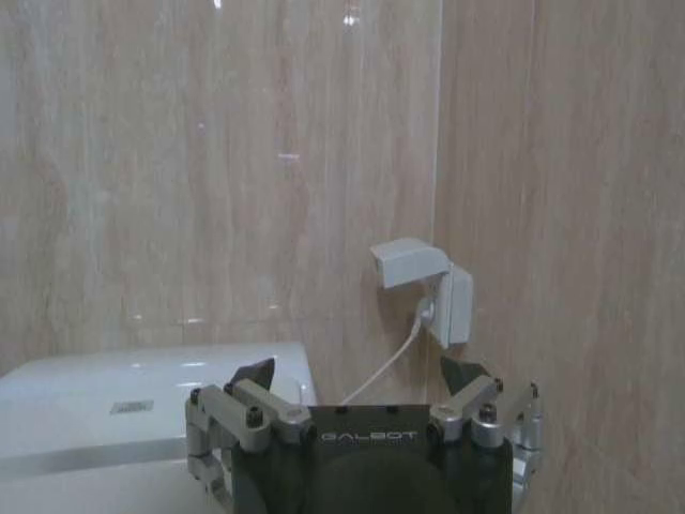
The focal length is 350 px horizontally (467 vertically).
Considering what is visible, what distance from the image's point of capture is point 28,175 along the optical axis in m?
0.556

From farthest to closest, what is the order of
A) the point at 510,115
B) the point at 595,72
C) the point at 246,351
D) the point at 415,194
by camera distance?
the point at 415,194
the point at 246,351
the point at 510,115
the point at 595,72

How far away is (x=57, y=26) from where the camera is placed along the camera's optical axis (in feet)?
1.806

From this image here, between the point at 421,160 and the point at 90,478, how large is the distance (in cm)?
61.7

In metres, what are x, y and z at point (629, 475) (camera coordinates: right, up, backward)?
(0.273, -0.154, -0.323)

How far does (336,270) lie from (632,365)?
0.451 m

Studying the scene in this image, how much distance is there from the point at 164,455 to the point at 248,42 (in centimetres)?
50.7

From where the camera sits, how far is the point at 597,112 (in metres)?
0.357

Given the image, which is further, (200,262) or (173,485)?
(200,262)

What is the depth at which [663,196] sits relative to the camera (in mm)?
296

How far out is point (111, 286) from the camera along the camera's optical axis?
1.931 feet

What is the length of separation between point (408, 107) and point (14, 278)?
2.377ft

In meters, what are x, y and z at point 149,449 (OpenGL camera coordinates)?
(-0.195, -0.142, -0.342)

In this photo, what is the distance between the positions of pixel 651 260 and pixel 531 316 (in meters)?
0.154

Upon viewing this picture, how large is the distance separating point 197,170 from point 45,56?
0.861ft

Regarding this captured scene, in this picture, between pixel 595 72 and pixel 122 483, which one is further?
pixel 595 72

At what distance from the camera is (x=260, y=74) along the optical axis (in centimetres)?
60.9

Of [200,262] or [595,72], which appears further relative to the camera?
[200,262]

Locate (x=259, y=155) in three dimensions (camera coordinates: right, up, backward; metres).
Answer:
(-0.152, 0.141, -0.618)

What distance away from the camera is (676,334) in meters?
0.285

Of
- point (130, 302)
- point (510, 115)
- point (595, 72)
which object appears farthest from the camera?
point (130, 302)

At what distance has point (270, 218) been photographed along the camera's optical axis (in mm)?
631

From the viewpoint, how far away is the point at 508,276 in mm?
489
